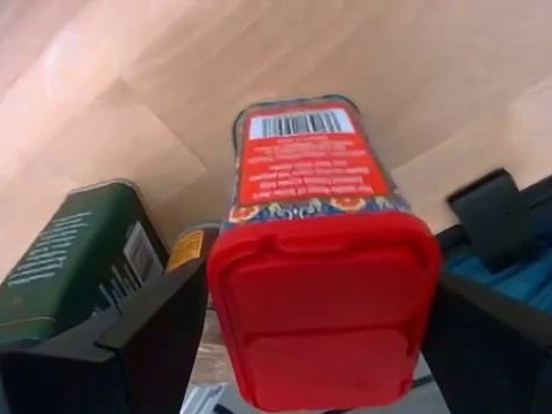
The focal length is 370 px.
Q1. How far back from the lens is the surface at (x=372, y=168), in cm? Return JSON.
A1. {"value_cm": 8.9}

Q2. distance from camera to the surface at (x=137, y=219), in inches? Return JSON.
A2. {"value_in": 5.9}

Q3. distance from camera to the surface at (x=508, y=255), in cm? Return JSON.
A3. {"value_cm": 17.6}

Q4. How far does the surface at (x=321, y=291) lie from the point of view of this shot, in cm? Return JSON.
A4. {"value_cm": 7.7}

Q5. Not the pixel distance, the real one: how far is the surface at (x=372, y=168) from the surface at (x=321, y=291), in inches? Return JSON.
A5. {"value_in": 1.3}

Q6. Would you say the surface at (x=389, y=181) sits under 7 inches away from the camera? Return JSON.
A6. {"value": true}

